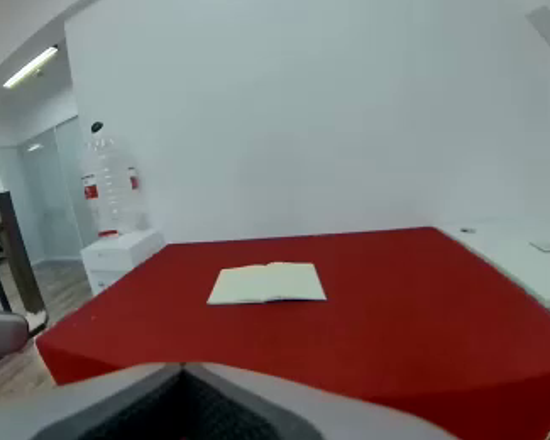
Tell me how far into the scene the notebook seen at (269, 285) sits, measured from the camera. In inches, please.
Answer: Approx. 27.9 inches
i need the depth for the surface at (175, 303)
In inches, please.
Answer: Approx. 24.7 inches
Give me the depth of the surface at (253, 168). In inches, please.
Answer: Approx. 43.0 inches
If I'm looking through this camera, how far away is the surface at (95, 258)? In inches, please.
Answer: Approx. 36.5 inches
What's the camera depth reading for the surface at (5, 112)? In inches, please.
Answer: Approx. 113.6 inches
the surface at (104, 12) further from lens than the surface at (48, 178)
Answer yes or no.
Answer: No
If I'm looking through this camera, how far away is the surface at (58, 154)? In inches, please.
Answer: Approx. 126.4 inches
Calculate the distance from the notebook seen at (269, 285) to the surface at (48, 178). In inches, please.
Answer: Approx. 188.6 inches
